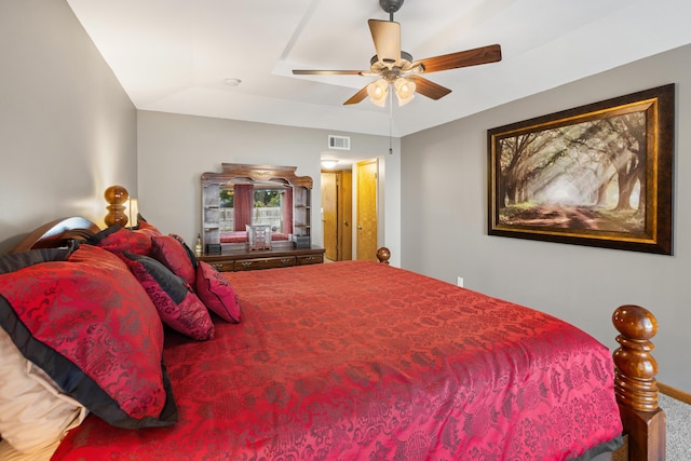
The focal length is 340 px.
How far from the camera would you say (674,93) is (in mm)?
2291

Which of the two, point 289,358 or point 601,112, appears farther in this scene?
point 601,112

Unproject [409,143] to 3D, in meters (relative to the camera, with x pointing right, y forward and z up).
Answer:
(0.96, 5.01, 1.31)

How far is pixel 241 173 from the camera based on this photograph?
13.1ft

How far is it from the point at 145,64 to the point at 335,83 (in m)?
1.70

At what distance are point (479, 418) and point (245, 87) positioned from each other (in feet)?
11.5

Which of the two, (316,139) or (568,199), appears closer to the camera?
(568,199)

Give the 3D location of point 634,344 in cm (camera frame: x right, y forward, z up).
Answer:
(112, 130, -44)

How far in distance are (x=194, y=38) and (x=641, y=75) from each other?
10.6 feet

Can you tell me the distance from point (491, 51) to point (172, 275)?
6.61 ft

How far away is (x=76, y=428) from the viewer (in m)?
0.77

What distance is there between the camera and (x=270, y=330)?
143cm

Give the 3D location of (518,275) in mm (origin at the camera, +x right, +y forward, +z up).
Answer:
(1789, 3465, -468)

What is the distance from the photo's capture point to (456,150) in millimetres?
4191

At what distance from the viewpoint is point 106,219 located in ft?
6.82

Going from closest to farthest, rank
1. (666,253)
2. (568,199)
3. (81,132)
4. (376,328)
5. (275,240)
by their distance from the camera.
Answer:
(376,328)
(81,132)
(666,253)
(568,199)
(275,240)

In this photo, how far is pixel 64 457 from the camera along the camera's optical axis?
0.70 meters

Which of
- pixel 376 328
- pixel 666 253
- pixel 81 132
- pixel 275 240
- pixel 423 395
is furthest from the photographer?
pixel 275 240

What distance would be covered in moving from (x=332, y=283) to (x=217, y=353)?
114 cm

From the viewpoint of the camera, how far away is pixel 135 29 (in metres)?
2.12

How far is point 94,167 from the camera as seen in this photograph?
2.22 metres

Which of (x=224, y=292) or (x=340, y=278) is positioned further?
(x=340, y=278)

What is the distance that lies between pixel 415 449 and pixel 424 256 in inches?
154
